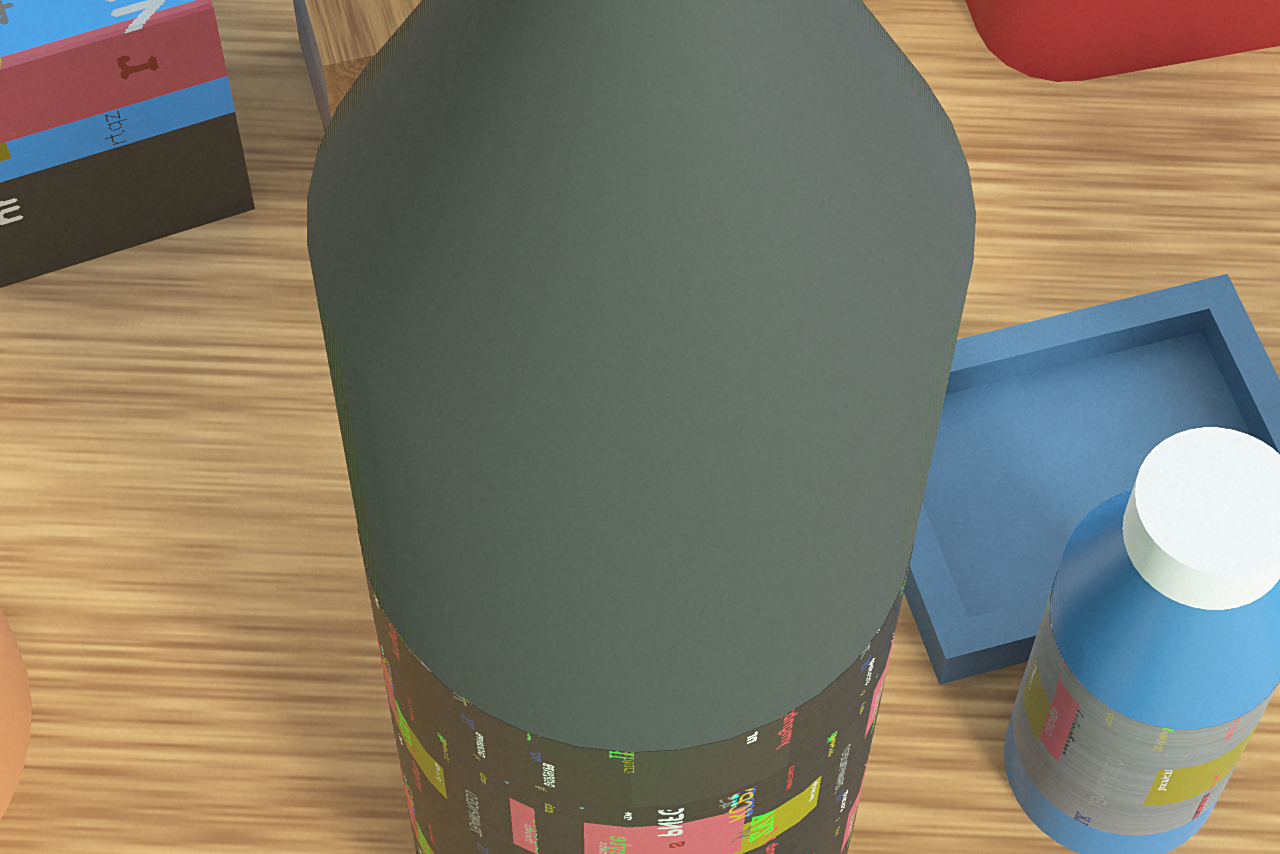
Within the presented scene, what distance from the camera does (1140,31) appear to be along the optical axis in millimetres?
629

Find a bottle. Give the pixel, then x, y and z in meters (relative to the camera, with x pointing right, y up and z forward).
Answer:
(1153, 651), at (0.093, -0.041, 0.462)

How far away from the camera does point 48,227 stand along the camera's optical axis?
59.4 centimetres

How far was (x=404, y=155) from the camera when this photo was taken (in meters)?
0.31

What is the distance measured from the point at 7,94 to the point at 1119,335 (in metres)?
0.26

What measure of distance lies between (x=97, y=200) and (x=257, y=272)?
4.2cm

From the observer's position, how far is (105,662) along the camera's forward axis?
21.90 inches

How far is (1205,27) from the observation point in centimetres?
63.4

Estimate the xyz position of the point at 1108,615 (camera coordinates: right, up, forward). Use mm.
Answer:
(86, -34, 466)

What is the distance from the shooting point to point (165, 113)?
0.58 meters

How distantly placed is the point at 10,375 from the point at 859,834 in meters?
0.22

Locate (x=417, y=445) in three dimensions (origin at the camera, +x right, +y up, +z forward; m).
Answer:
(-0.028, -0.002, 0.322)

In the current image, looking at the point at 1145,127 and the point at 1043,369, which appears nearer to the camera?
the point at 1043,369

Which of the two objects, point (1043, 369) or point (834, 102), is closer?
point (834, 102)

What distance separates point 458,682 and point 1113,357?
26.2 cm

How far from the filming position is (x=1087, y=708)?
485 mm

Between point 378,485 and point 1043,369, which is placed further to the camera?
point 1043,369

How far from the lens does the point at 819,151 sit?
0.977 feet
